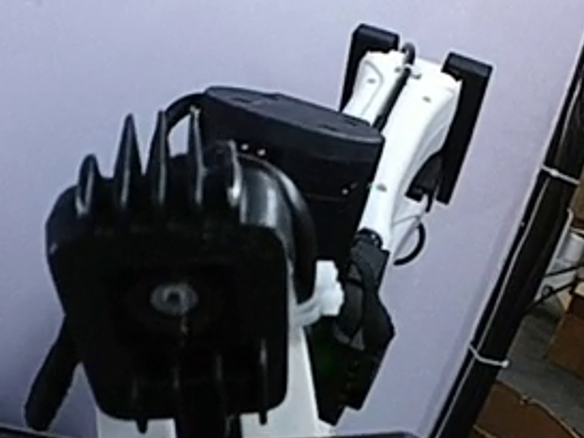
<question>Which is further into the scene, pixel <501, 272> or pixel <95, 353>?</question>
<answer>Pixel <501, 272>.</answer>
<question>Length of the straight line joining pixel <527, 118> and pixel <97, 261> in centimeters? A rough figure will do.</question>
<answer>63 centimeters.</answer>
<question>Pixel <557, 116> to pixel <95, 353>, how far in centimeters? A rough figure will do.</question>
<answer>64 centimeters.</answer>
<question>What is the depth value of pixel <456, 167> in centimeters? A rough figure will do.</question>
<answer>49 centimeters.</answer>
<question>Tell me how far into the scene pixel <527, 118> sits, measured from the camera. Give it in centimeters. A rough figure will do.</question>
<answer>68 centimeters.</answer>
